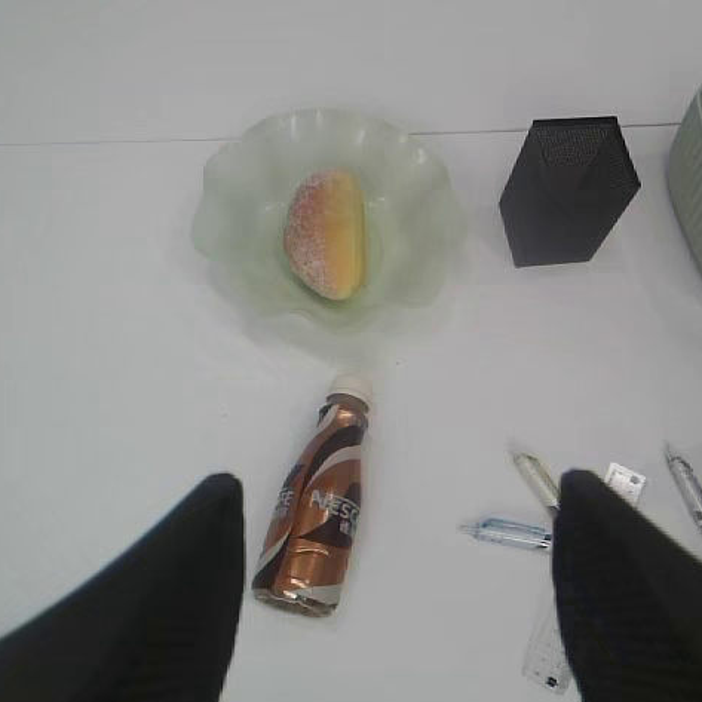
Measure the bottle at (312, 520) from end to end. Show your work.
Physical size ≈ 16.5 cm
Edges: (291, 609), (348, 375)
Size in pixels = √((348 - 291)² + (609 - 375)²) = 241 px
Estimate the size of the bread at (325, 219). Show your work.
Physical size ≈ 10.5 cm
Edges: (325, 171), (325, 297)
Size in pixels = 297 - 171 = 126 px
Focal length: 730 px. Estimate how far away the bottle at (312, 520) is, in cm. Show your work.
Distance = focal length · physical size / size in pixels = 730 · 16.5 / 241 = 50.0 cm
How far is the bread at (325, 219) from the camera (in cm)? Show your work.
Distance = focal length · physical size / size in pixels = 730 · 10.5 / 126 = 60.8 cm
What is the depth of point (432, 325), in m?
0.613
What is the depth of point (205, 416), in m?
0.556
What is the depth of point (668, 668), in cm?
7.6
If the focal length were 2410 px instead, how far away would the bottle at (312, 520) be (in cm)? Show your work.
Distance = focal length · physical size / size in pixels = 2410 · 16.5 / 241 = 165.0 cm
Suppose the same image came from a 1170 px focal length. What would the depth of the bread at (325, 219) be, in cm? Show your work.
Distance = focal length · physical size / size in pixels = 1170 · 10.5 / 126 = 97.5 cm
